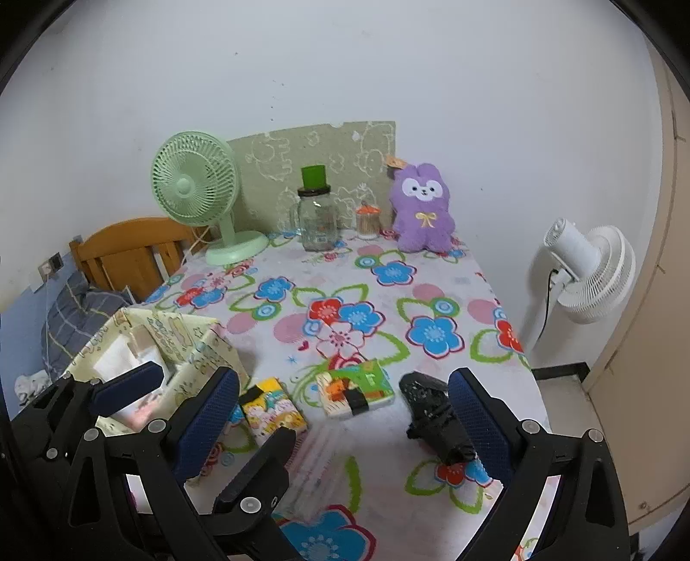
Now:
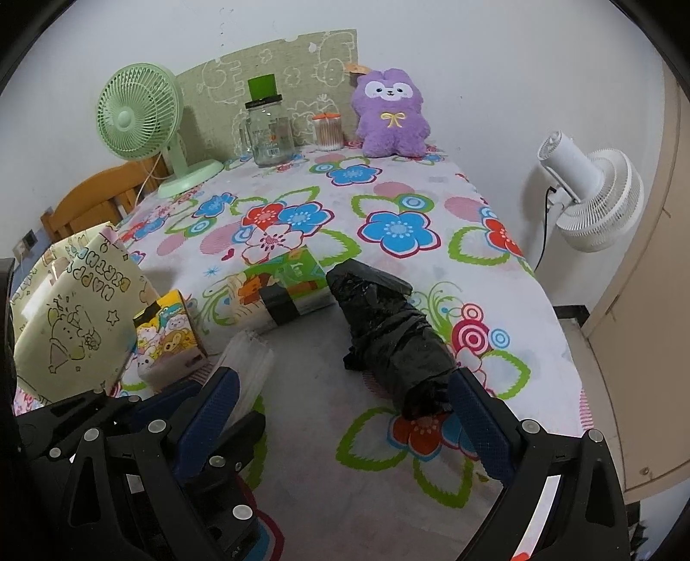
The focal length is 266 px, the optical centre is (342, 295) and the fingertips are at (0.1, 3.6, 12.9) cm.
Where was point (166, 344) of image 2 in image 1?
[278, 421]
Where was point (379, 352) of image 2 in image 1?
[431, 429]
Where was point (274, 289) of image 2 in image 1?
[354, 393]
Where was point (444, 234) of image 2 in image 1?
[467, 338]
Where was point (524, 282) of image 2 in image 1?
[522, 374]
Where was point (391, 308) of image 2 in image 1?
[438, 403]
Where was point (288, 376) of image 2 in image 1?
[369, 444]
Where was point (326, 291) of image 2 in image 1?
[389, 398]
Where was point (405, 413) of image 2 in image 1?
[447, 462]
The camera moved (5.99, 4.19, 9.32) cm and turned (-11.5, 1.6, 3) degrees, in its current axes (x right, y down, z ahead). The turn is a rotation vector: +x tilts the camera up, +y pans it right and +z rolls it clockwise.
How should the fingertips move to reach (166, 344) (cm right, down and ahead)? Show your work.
Match in image 1: (278, 421)
Lens distortion: too large to triangulate
Depth by eye ≈ 15.3 cm
Right of the camera ≈ -12.3 cm
Down from the camera ≈ 3.4 cm
From the fingertips = (right, down, depth) - fingertips = (-12.3, 3.4, 15.3) - (0.1, 3.6, 12.9) = (-12.4, -0.2, 2.4) cm
Between the fingers? no
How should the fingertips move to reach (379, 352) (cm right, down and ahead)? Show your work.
Match in image 1: (431, 429)
Lens distortion: too large to triangulate
Depth by eye ≈ 13.5 cm
Right of the camera = (x - centre x) × depth / focal length = (379 - 342) × 13.5 / 266 = 1.9 cm
Down from the camera = (y - centre y) × depth / focal length = (352 - 295) × 13.5 / 266 = 2.9 cm
From the fingertips = (right, down, depth) - fingertips = (1.9, 2.9, 13.5) - (0.1, 3.6, 12.9) = (1.8, -0.7, 0.6) cm
Between the fingers? maybe
